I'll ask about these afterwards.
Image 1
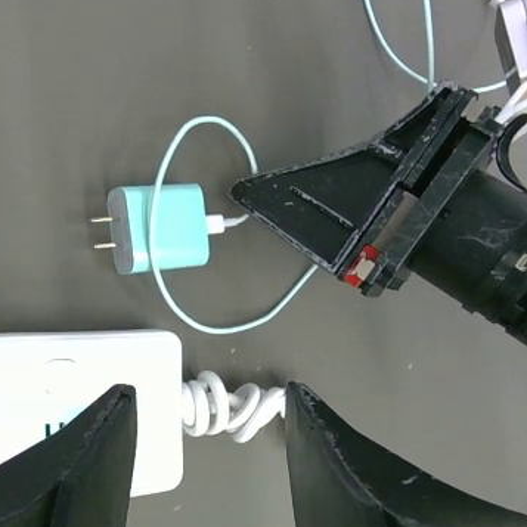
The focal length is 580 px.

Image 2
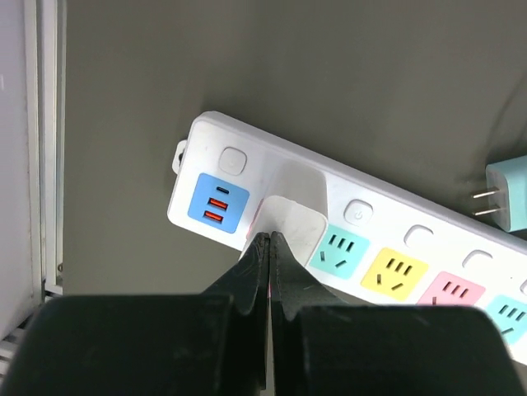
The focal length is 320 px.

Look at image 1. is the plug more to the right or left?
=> Left
